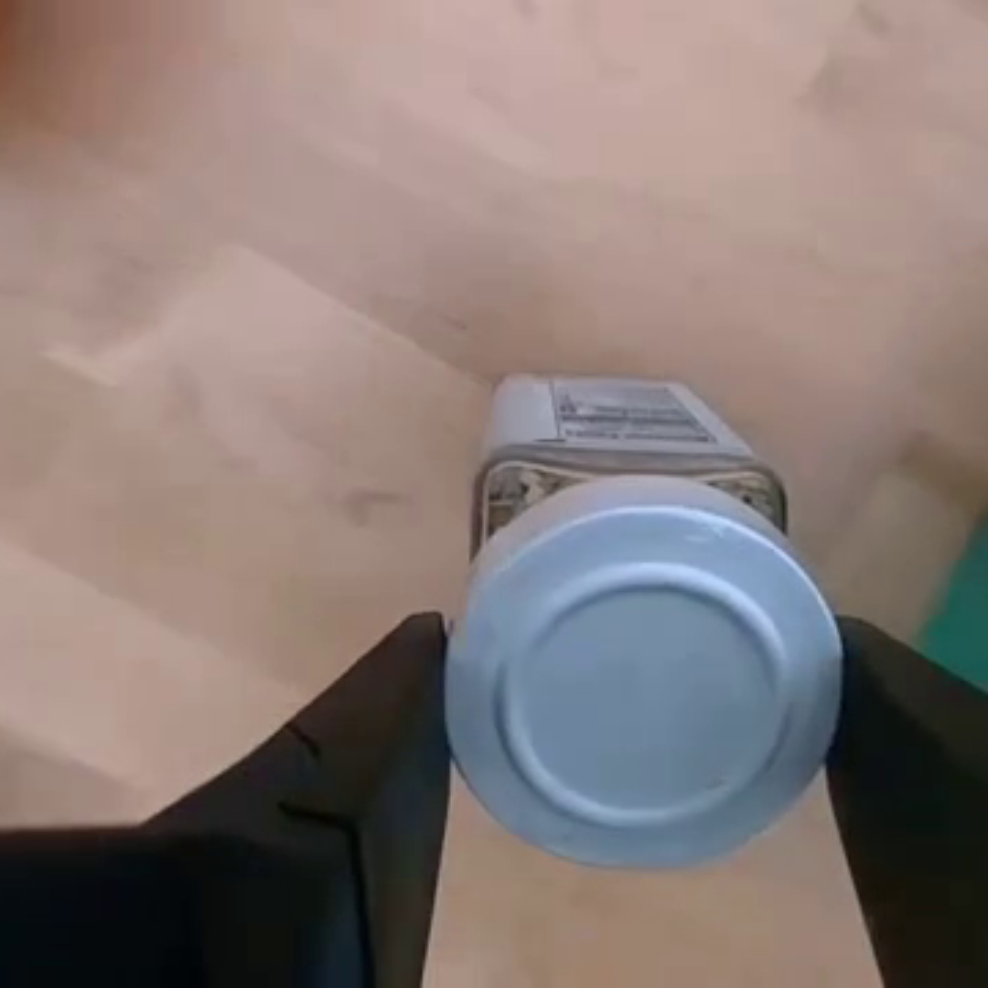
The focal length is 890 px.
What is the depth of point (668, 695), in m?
0.10
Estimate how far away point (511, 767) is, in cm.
9.5
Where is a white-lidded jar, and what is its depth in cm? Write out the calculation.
Location: (643, 673)
Opposite edges: (643, 473), (643, 865)
Size in the image = 865 - 473 = 392 px
Actual size ~ 4.3 cm
Distance from the camera = focal length * actual size / size in the image = 890 * 4.3 / 392 = 9.8 cm
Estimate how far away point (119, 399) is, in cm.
21.2
